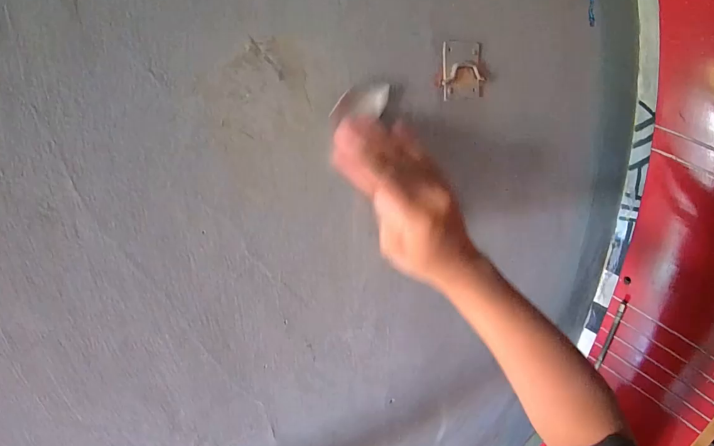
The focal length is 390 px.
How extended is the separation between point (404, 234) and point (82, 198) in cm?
23.6

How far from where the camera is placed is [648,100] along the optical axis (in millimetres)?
898

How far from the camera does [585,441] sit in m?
0.264

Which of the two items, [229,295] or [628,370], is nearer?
[229,295]

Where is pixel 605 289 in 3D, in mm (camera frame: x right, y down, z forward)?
(941, 206, 1219)

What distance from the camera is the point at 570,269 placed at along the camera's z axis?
86.9 centimetres

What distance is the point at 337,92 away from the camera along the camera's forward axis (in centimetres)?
28.1

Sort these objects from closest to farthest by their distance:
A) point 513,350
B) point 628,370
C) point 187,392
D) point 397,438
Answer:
1. point 187,392
2. point 513,350
3. point 397,438
4. point 628,370

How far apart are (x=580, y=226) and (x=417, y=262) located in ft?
2.241

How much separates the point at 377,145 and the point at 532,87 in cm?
31.7

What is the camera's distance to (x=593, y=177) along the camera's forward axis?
77.8cm

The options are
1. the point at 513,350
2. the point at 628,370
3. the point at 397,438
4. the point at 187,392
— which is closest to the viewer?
the point at 187,392

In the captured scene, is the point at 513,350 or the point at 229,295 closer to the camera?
the point at 229,295

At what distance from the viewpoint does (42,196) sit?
16.8 cm

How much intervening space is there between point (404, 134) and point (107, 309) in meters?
0.270

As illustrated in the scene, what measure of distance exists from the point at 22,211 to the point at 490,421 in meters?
1.128

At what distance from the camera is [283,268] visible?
11.91 inches

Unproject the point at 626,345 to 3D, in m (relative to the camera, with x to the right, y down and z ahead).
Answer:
(0.717, 0.281, 0.795)

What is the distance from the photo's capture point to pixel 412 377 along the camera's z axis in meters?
0.503

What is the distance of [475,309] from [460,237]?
66 millimetres

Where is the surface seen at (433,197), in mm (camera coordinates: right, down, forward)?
(60, -21, 304)

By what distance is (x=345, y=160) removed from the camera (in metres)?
0.293

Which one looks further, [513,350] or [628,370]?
[628,370]
